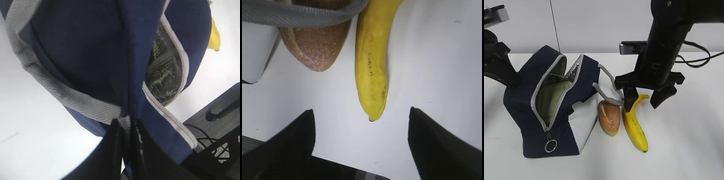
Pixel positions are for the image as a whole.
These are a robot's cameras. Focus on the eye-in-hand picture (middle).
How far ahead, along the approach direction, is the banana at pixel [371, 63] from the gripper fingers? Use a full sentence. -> Depth-wise, along the approach, the banana at pixel [371, 63] lies in front of the fingers by 8.4 cm.
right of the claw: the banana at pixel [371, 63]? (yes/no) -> yes
